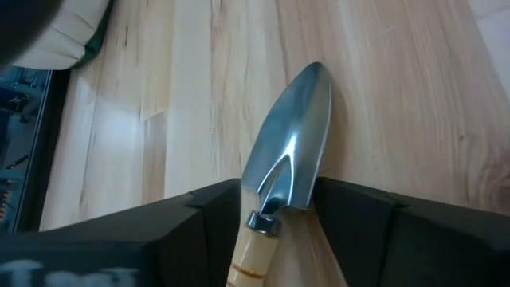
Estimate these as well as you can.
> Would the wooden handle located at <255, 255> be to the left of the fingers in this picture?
yep
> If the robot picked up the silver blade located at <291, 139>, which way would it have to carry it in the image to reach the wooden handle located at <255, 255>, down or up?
down
